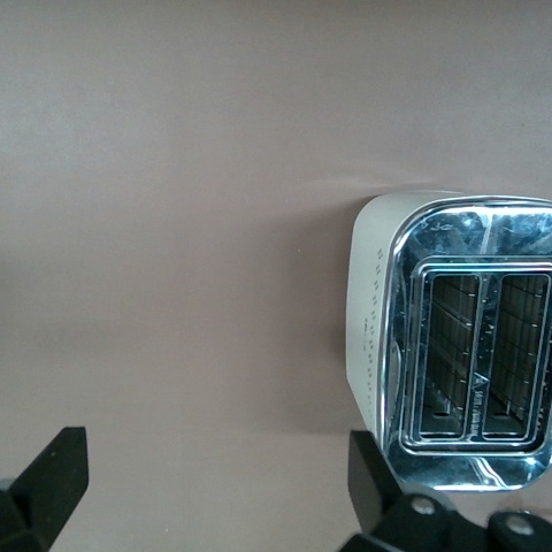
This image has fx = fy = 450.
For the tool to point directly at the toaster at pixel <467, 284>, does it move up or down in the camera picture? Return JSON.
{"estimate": "up"}
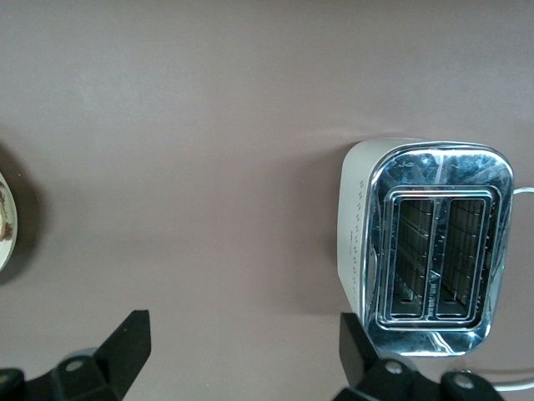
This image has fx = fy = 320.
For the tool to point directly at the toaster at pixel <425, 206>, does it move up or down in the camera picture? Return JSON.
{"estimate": "up"}
